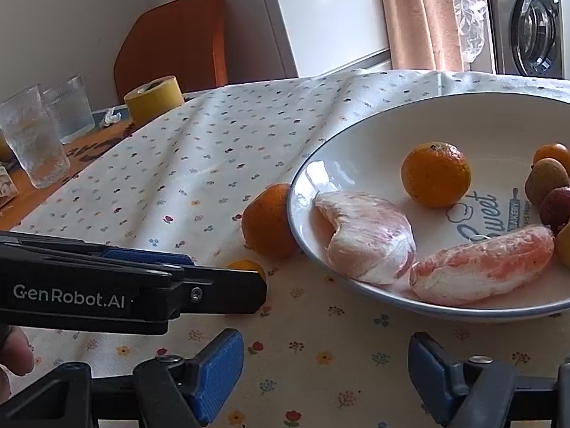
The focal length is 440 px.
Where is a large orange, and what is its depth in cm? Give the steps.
Position in the image: (434, 172)
Opposite edges: (412, 150), (459, 198)
Size in the image = sqrt((459 - 412)^2 + (198 - 150)^2) = 67 px
Actual size: about 3.8 cm
Distance = focal length * actual size / size in the image = 440 * 3.8 / 67 = 25.0 cm
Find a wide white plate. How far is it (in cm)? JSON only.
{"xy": [496, 129], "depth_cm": 27.8}
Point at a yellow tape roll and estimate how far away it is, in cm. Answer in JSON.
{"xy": [156, 97], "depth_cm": 54.1}
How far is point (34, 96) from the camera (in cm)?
44.0
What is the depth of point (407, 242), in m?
0.19
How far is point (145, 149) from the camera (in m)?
0.47
